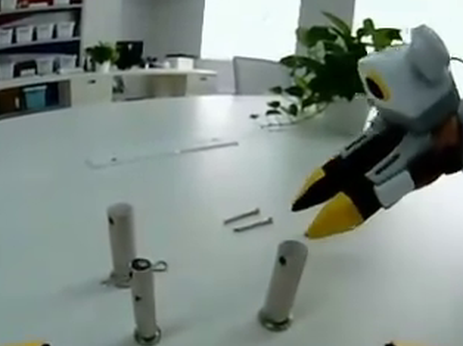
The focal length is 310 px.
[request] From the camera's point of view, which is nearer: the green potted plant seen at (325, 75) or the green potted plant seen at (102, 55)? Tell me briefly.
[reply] Pretty sure it's the green potted plant seen at (325, 75).
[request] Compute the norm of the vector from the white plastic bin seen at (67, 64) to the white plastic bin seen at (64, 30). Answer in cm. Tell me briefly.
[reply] They're about 59.9 cm apart.
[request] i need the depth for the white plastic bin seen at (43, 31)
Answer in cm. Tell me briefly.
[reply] Maybe 380.5 cm.
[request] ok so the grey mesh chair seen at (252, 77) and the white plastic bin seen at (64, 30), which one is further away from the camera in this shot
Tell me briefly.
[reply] That would be the white plastic bin.
